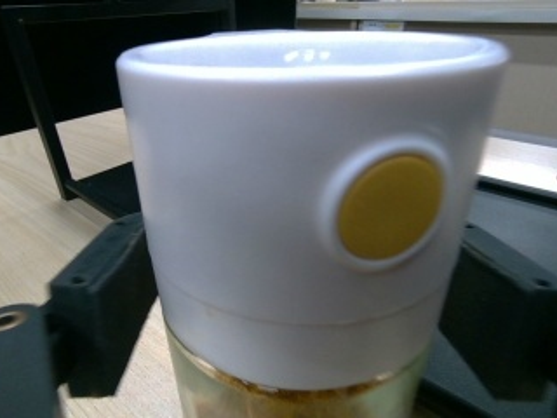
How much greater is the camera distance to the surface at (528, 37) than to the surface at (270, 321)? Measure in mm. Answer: The surface at (528, 37) is 1244 mm farther back.
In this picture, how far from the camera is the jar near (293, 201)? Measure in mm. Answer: About 51 mm.
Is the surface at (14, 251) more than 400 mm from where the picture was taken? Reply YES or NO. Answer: NO
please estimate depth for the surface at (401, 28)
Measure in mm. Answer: That's 1530 mm.
